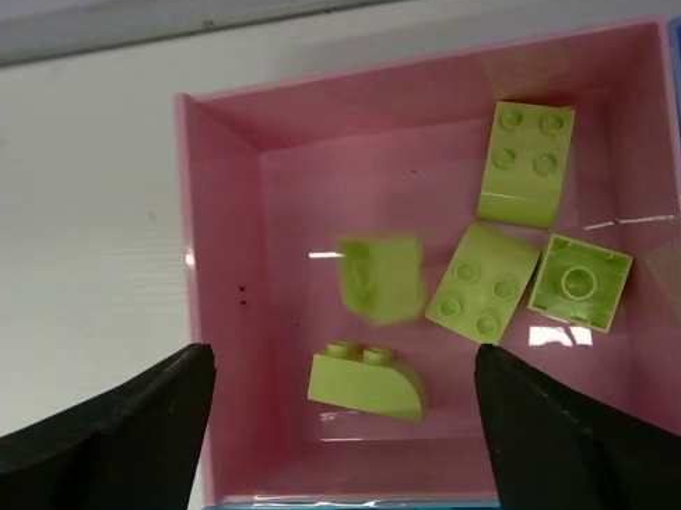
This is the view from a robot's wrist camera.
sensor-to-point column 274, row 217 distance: 26.6 cm.
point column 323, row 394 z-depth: 22.2 cm.
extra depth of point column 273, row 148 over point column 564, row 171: 4.4 cm.
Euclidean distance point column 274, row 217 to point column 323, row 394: 9.0 cm.
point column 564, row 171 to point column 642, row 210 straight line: 3.5 cm.
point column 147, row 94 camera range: 29.1 cm.
